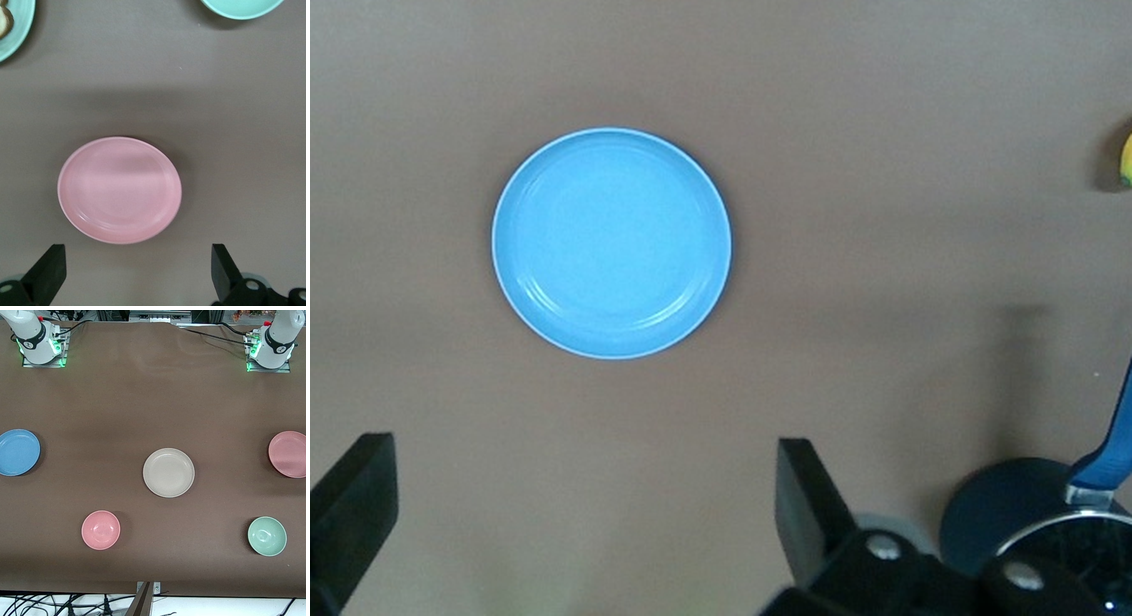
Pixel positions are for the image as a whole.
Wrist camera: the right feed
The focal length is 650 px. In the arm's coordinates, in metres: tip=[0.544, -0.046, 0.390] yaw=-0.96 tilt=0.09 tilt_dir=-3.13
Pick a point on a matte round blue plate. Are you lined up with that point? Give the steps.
Matte round blue plate: pixel (611, 242)
Going straight down, the gripper lands at: (641, 199)
Offset right in the picture: about -0.026 m
Offset up in the picture: about -0.037 m
Picture right, in the arm's axes = (cos(yaw), sin(yaw)) = (cos(-0.96), sin(-0.96)) = (0.574, -0.819)
Picture up, in the arm's axes = (-sin(yaw), cos(yaw)) = (0.819, 0.574)
Move = offset right * picture right + offset up * picture up = -0.026 * (0.574, -0.819) + (-0.037) * (0.819, 0.574) = (-0.045, 0.000) m
Goal = tip + move = (0.544, -0.046) + (-0.045, 0.000) = (0.499, -0.046) m
Distance to move = sqrt((-0.045)^2 + 0.000^2) = 0.045 m
Lined up (within 0.02 m)? 0.045 >= 0.02, so no
